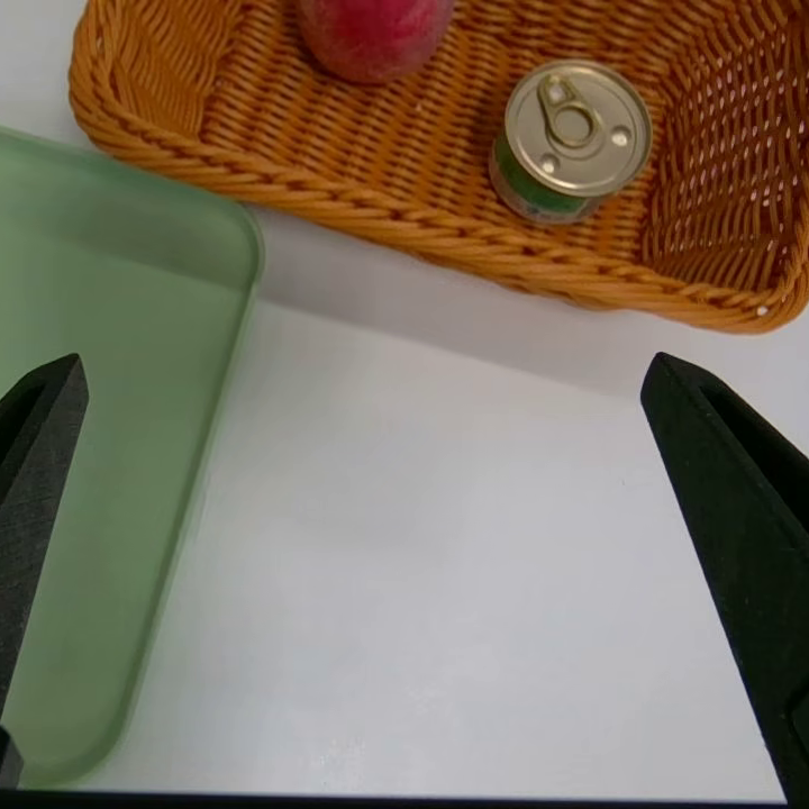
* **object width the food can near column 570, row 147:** 6cm
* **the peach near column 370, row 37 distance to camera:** 31cm
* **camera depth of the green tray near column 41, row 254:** 34cm
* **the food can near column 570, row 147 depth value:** 32cm
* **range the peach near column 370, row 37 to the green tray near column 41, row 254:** 18cm
